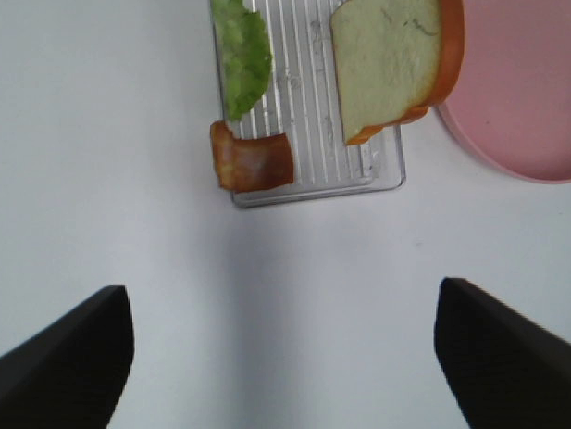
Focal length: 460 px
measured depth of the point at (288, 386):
377 mm
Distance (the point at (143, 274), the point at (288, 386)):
146 mm
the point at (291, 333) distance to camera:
378 mm
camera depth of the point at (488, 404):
99 mm
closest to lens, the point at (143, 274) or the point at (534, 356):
The point at (534, 356)
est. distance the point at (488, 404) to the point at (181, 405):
311 mm
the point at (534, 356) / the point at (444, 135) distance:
348 mm
